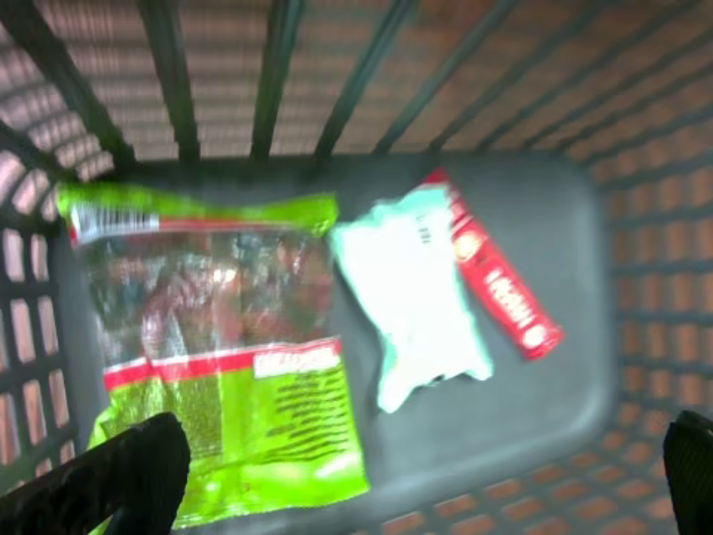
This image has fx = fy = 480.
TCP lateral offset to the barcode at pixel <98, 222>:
15.8 centimetres left
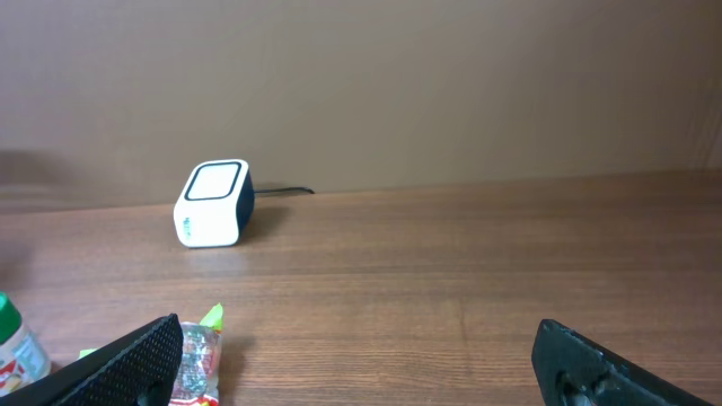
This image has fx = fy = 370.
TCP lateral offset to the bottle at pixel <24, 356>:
27.6 centimetres left
